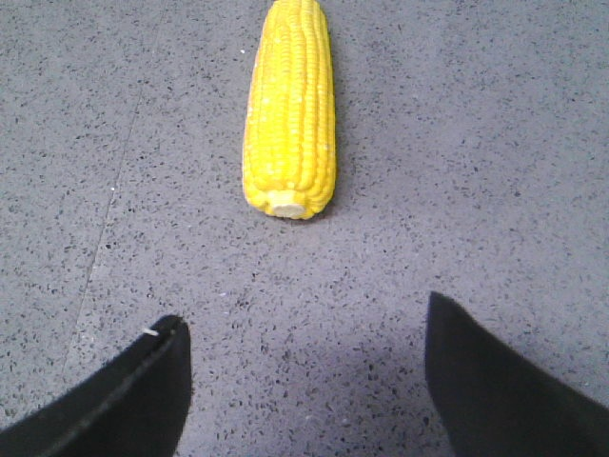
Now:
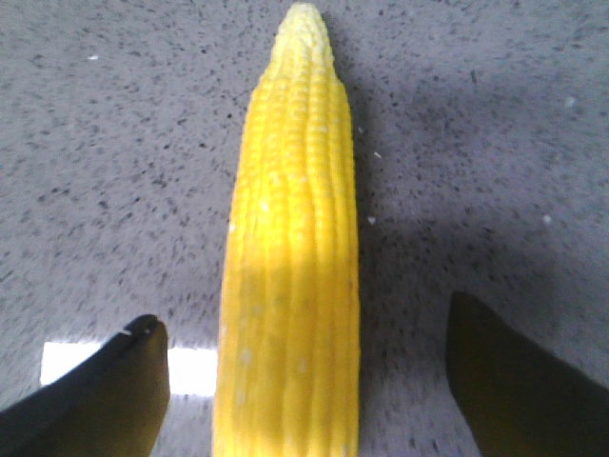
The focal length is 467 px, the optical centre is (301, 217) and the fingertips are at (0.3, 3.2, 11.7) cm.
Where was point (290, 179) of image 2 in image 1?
[291, 27]
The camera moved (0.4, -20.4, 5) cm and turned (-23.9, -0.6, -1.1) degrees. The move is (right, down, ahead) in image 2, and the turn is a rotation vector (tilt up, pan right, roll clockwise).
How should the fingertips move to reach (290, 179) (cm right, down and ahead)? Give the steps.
In image 1: (291, 27)
Lens distortion: small
Without the rotation = (291, 27) rotated by (23.9, 0.6, 1.1) degrees = (301, -267)
Disparity in y = -267 − 179 = -446 px
Pixels from centre = -267 − 217 = -484 px
Depth = (focal length × move down − pixels from centre × move ahead) ÷ disparity = (467 × (-20.4) − (-484) × 5) ÷ (-446) = (-9526.8 − (-2420)) ÷ (-446) = -7106.8 ÷ (-446) = 15.9 cm
Right of the camera = (x − centre x) × depth ÷ focal length = (290 − 301) × 15.9 ÷ 467 = -0.4 cm
Down from the camera = (y − centre y) × depth ÷ focal length = (179 − 217) × 15.9 ÷ 467 = -1.3 cm
From the fingertips = (right, down, depth) − fingertips = (-0.4, -1.3, 15.9) − (0.3, 3.2, 11.7) = (-0.7, -4.5, 4.2) cm
Between the fingers? no
